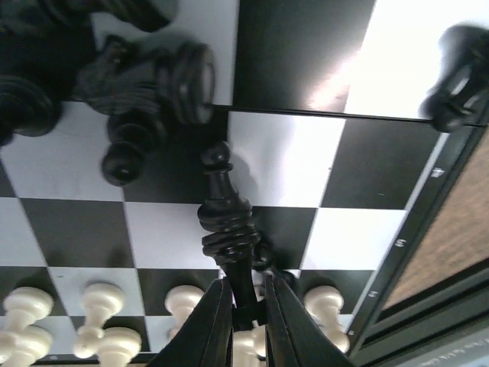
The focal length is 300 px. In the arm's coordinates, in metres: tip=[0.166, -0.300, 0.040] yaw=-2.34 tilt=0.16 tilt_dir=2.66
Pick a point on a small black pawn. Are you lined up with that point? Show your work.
Small black pawn: at (29, 110)
Where the gripper would land: (249, 295)
Gap right in the picture ~ -0.049 m
Gap up in the picture ~ 0.059 m
Picture right, in the arm's axes = (cos(yaw), sin(yaw)) = (cos(-2.34), sin(-2.34)) = (-0.696, -0.718)
Picture up, in the arm's axes = (-sin(yaw), cos(yaw)) = (0.718, -0.696)
Move = gap right * picture right + gap up * picture up = -0.049 * (-0.696, -0.718) + 0.059 * (0.718, -0.696) = (0.076, -0.006) m
New position = tip + move = (0.166, -0.300) + (0.076, -0.006) = (0.242, -0.306) m
Length of the move = sqrt(0.076**2 + (-0.006)**2) = 0.076 m
Lined up (within 0.02 m)? 0.076 >= 0.02, so no
